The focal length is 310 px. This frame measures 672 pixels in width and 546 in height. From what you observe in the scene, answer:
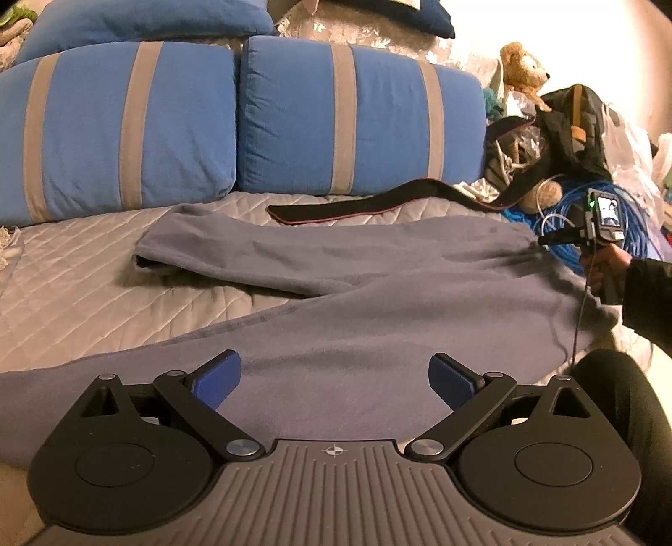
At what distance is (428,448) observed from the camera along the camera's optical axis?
0.198 feet

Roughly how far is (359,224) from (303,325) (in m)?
0.269

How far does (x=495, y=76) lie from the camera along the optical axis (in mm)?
646

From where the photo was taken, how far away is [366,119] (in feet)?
1.711

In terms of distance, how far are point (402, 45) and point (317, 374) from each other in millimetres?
736

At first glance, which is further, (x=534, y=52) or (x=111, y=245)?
(x=534, y=52)

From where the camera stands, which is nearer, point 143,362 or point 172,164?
point 143,362

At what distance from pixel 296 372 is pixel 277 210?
314 millimetres

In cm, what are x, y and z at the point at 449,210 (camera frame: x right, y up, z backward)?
(22.0, 14.4, -56.2)

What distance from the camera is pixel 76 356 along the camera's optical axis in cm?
21.0

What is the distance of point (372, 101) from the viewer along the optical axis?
51.4 cm

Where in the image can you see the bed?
[63,294]

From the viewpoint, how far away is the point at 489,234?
1.617 ft

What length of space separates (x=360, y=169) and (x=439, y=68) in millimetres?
324

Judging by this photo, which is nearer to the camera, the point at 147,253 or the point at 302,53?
the point at 147,253

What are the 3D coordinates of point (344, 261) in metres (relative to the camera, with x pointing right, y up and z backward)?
(0.012, 0.030, -0.394)

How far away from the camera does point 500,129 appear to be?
1.970 ft

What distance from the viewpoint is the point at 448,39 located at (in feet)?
1.886

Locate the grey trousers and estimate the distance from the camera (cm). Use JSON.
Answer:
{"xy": [378, 302], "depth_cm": 30.0}
